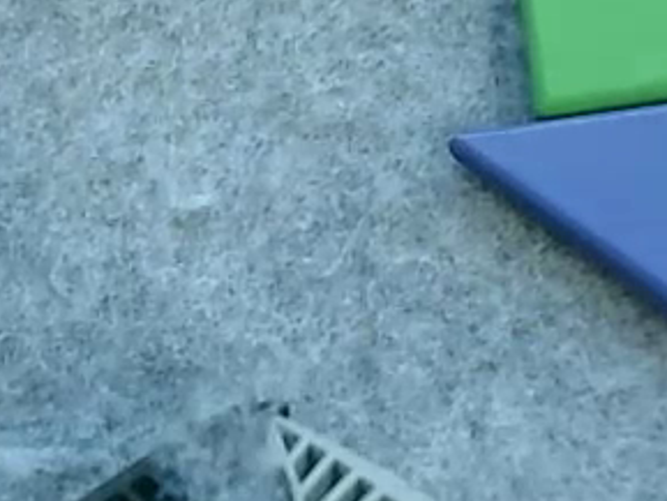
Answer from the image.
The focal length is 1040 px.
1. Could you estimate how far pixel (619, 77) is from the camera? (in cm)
It's 14.0 cm away.
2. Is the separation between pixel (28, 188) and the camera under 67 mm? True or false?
false
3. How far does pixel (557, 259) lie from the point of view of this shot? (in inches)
The camera is 5.8 in from pixel (557, 259).
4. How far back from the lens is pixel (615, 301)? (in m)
The depth is 0.144 m.
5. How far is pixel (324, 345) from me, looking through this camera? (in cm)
Depth: 15.1 cm.
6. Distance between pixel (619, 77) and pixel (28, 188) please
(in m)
Estimated: 0.092 m.
